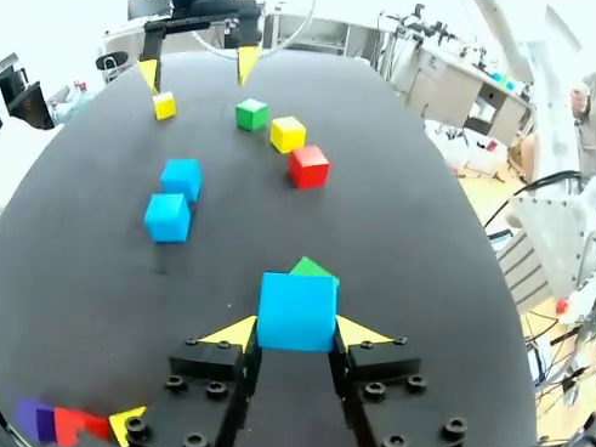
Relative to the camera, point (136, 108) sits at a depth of 0.35 meters.
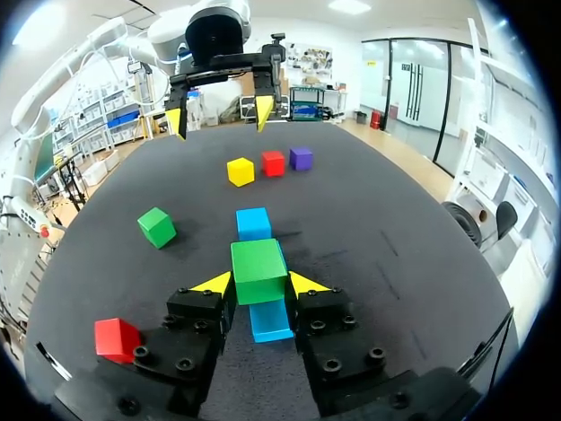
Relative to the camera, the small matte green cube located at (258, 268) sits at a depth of 0.10 meters.
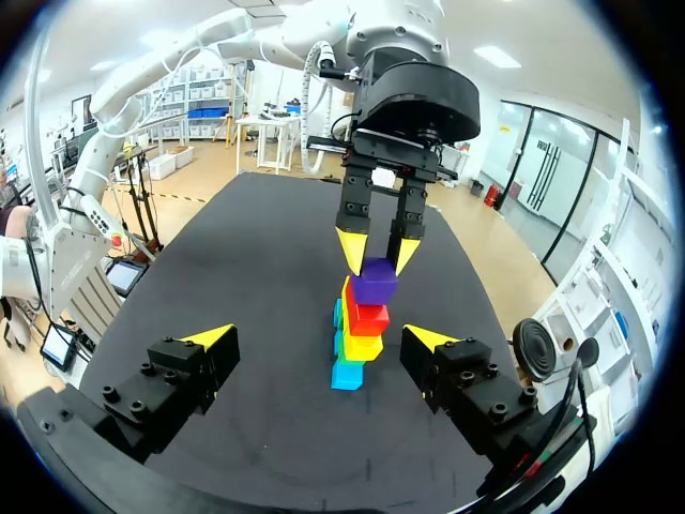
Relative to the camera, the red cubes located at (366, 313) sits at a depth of 0.19 meters.
